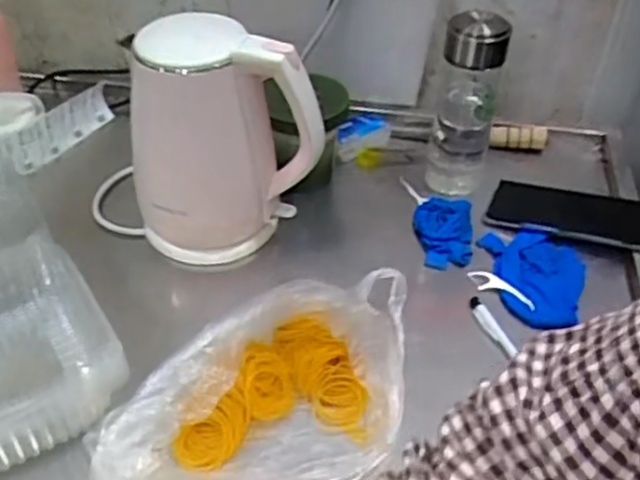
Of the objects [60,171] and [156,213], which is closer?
[156,213]

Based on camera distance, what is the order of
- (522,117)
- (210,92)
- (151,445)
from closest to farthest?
(151,445) → (210,92) → (522,117)

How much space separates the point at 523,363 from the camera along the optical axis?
0.354 metres

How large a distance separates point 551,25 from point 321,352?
465 mm

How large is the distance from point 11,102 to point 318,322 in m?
0.461

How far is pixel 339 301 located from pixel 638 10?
0.495m

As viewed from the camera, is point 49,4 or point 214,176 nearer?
point 214,176

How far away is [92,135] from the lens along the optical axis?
869 millimetres

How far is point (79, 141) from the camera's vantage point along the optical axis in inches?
33.78

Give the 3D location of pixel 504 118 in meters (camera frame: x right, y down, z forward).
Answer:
(0.218, -0.144, 0.853)

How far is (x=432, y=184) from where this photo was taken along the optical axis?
32.04 inches

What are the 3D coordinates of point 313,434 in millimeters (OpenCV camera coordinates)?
(-6, 161, 582)

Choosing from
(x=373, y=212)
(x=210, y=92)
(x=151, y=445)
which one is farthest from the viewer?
(x=373, y=212)

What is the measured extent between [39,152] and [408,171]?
438mm

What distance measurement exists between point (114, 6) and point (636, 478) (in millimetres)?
784

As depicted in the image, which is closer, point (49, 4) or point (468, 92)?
point (468, 92)

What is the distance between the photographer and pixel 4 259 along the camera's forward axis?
63.6 cm

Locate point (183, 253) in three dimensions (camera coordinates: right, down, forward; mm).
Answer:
(-141, 13, 719)

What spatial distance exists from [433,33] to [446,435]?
1.865 ft

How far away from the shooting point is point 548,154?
0.855 meters

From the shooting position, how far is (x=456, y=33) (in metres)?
0.679

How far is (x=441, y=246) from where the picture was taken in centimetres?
73.0

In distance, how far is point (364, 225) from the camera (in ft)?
2.494
